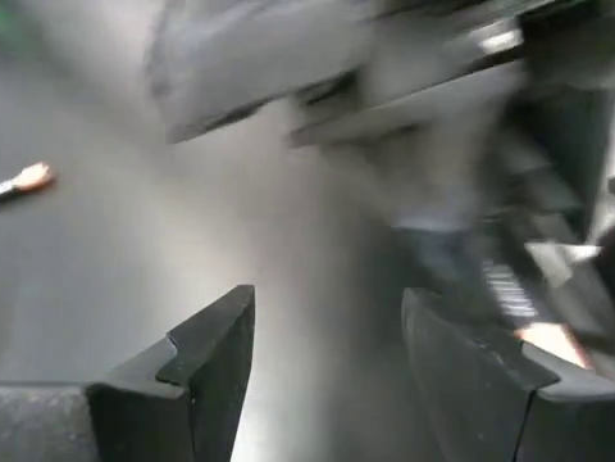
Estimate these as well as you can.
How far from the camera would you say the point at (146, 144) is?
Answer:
Estimated at 24.6 cm.
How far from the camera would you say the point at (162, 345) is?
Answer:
Estimated at 7.0 cm.
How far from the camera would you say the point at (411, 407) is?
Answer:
Estimated at 16.4 cm.
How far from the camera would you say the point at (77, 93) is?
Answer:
Estimated at 27.5 cm.
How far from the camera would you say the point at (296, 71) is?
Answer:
Estimated at 10.7 cm.
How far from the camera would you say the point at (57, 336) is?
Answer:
Estimated at 19.3 cm.
